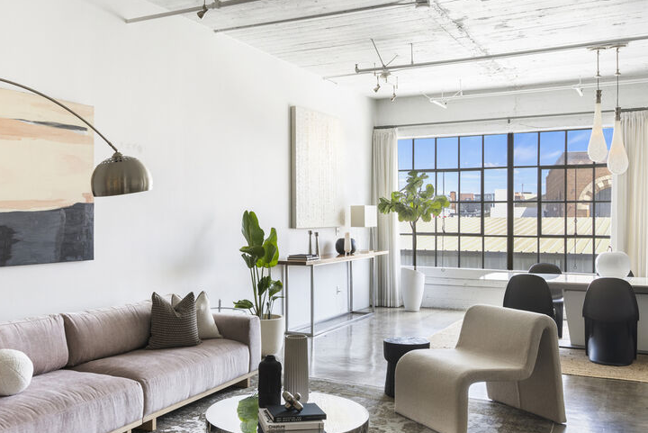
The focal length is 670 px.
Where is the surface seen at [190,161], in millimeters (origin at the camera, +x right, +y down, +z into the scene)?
(-1239, -508, 6124)

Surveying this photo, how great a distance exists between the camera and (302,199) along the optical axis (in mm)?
8107

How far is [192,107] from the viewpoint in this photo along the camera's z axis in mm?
6164

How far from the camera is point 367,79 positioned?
8999 millimetres

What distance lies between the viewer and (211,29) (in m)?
6.42

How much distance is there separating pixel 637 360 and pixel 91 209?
5239mm

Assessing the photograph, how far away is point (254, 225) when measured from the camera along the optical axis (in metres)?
6.60

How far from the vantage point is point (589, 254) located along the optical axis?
9879 mm

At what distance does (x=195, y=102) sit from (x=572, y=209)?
6087 mm

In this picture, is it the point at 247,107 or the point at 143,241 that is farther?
the point at 247,107

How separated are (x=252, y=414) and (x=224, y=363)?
134 cm

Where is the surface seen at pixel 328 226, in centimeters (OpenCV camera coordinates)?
(5, 13, 880)

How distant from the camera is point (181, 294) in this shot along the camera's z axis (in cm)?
594

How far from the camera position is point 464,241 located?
10.6 metres

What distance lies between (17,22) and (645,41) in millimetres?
6054

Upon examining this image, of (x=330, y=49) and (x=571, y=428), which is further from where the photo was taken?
(x=330, y=49)

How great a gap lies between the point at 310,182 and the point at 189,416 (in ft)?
14.0

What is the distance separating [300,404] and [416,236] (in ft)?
23.7

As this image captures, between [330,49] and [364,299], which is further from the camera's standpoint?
[364,299]

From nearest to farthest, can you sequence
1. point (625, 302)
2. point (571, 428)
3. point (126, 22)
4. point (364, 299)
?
point (571, 428), point (126, 22), point (625, 302), point (364, 299)

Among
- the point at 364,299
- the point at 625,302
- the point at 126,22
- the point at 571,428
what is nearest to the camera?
the point at 571,428

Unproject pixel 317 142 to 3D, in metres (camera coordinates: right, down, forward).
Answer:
(-0.09, -0.93, 8.48)

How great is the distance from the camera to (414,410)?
4.49 meters
